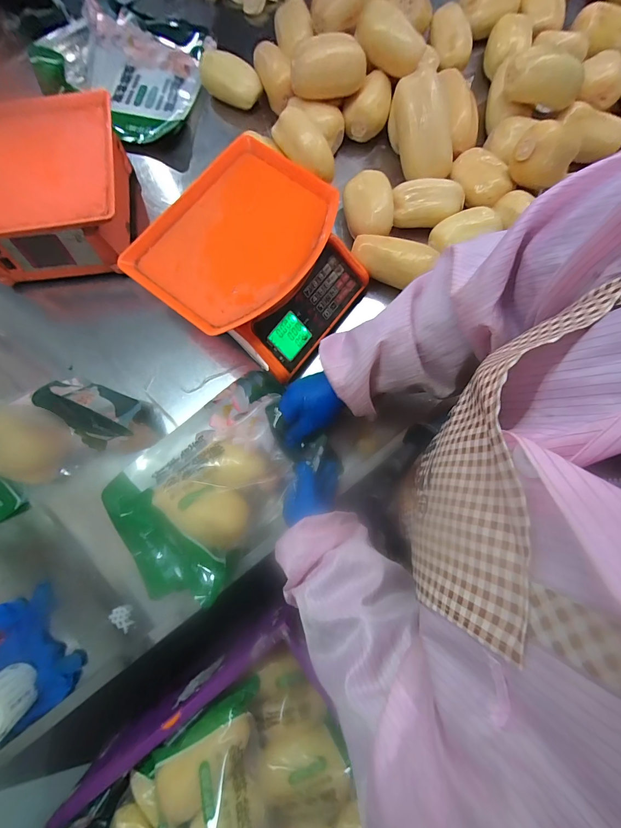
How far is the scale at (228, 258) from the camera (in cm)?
52.4
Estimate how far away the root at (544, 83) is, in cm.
55.4
